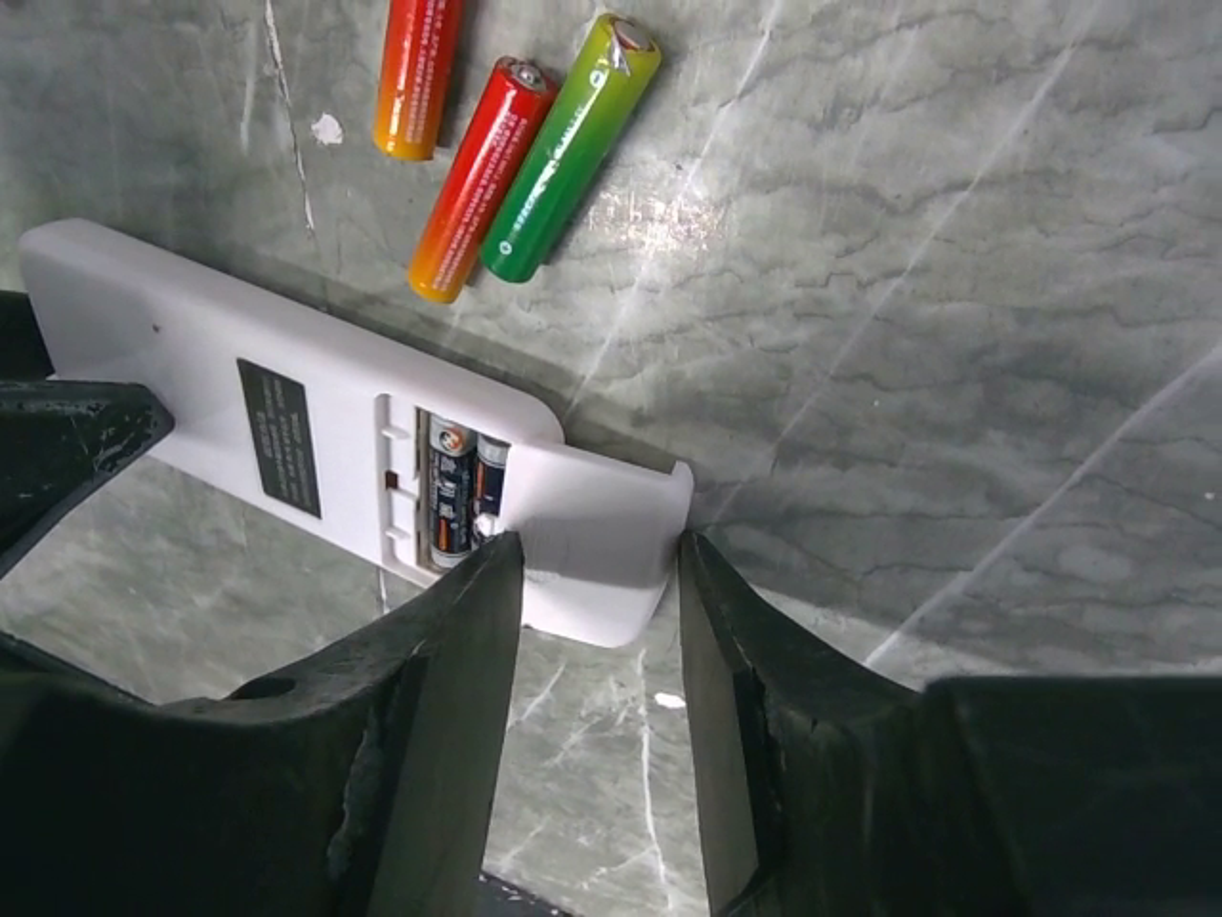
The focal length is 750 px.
physical length of the battery at (520, 94) - 4.3 cm
